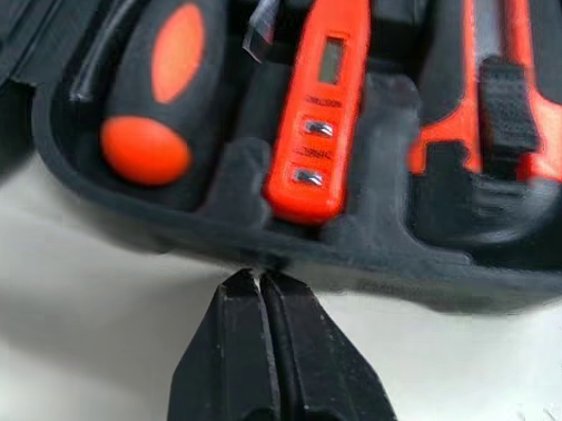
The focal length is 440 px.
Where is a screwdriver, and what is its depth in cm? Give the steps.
Location: (167, 81)
Opposite edges: (119, 67), (212, 98)
Apparent size = √((212 - 119)² + (98 - 67)²) = 98 px
Physical size ≈ 2.3 cm
Depth = focal length × physical size / apparent size = 440 × 2.3 / 98 = 10.3 cm
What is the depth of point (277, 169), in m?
0.099
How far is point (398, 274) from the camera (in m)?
0.084
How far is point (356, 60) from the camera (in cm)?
11.2
